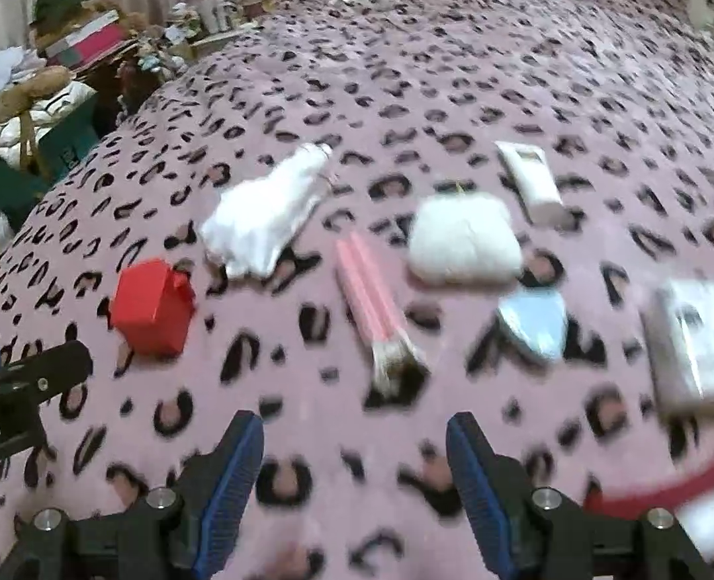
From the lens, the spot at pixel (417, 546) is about 17.2 centimeters away.
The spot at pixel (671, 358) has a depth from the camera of 17.7 centimeters.
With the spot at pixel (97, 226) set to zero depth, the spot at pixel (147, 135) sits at 14.2 centimeters.
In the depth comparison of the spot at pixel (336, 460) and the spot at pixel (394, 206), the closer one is the spot at pixel (336, 460).
